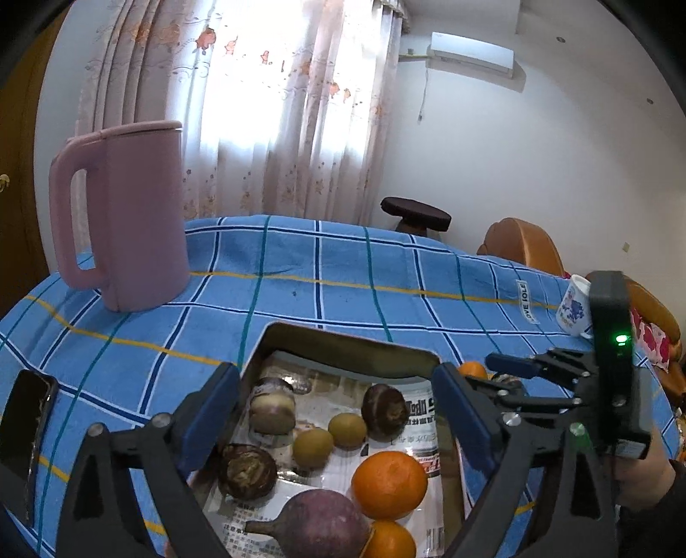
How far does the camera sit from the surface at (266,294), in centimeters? About 32.0 cm.
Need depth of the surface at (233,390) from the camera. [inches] Looks like 4.0 in.
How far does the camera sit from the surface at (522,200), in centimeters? Close to 187.8 cm.
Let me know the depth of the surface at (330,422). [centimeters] Roughly 17.0 cm.
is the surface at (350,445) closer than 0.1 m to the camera no
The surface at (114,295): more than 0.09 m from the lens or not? yes
